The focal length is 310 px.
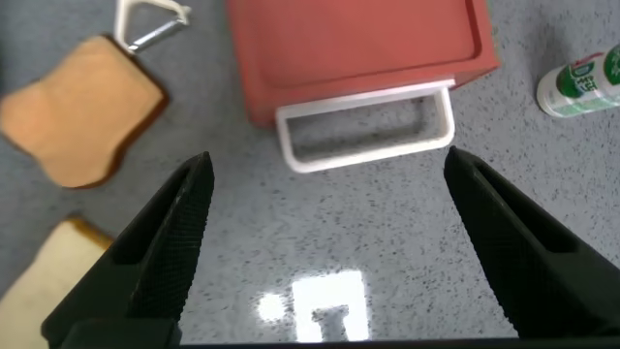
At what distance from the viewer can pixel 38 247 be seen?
27.0cm

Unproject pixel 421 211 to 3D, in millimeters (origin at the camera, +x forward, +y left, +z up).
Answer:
(307, -116, -38)

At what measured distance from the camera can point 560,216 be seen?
32.2cm

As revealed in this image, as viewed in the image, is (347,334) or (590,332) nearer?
(590,332)

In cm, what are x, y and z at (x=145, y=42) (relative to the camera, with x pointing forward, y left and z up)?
(28.4, 14.5, 12.0)

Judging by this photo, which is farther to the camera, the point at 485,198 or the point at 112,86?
the point at 112,86

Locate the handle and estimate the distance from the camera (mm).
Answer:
(368,126), 305 mm

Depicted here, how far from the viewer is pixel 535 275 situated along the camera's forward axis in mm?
72

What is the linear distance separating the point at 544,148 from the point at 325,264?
258 mm

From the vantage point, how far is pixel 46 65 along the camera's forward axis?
27.7 centimetres

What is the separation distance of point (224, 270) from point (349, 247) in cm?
11.8

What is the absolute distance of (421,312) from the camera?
0.995ft

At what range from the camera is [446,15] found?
24.0 cm

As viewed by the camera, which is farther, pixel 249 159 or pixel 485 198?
pixel 249 159

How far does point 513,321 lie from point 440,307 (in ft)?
0.837

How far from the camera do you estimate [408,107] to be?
1.016 ft

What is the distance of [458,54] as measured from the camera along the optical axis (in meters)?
0.238

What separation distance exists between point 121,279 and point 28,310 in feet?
0.892
